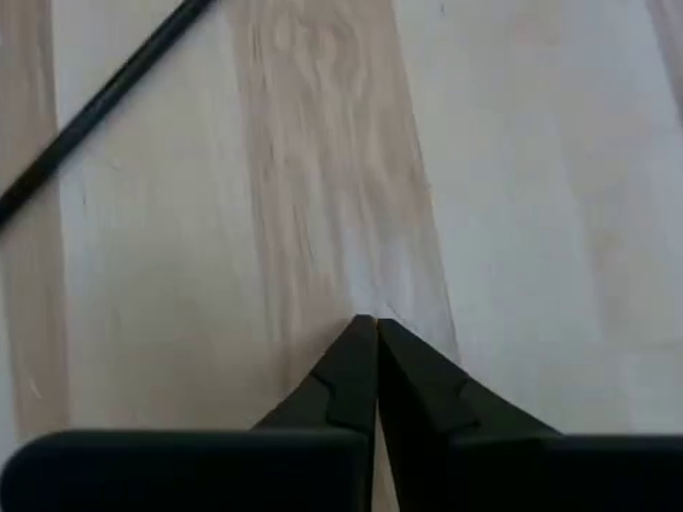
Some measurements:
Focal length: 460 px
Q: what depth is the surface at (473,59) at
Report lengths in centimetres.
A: ~12.3 cm
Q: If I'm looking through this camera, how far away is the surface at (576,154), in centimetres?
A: ~12.2 cm
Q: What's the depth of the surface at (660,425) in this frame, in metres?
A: ~0.113 m
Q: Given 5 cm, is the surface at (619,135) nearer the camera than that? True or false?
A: false
